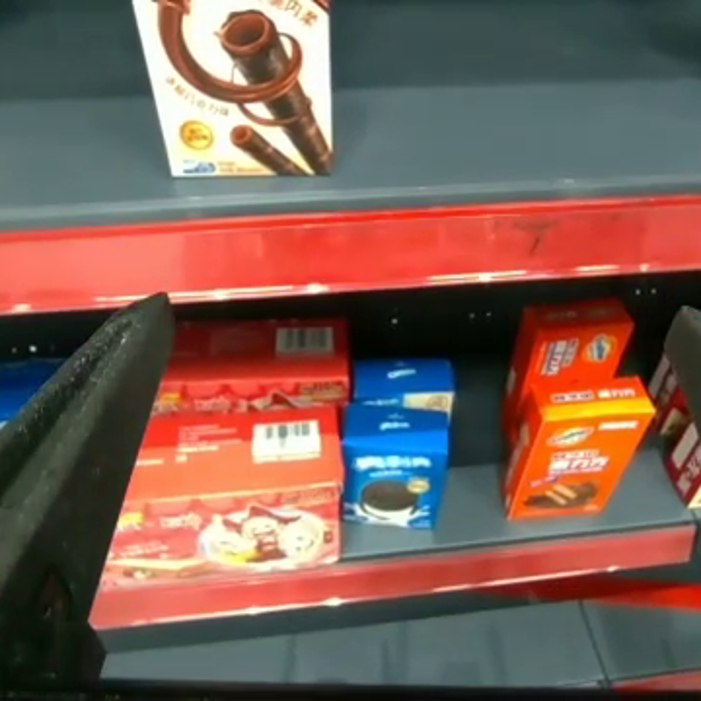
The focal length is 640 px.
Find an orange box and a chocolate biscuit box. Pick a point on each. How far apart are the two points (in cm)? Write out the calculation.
Orange box: at (585, 419), depth ≈ 55.8 cm
Chocolate biscuit box: at (238, 51), depth ≈ 28.7 cm
Gap in the image plane ≈ 31.4 cm
Depth gap = 55.8 - 28.7 = 27.1 cm
Distance = sqrt(gap in the image plane^2 + depth gap^2) = sqrt(31.4^2 + 27.1^2) = 41.5 cm
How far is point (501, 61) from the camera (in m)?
0.44
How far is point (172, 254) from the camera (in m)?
0.30
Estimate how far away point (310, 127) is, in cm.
31.4
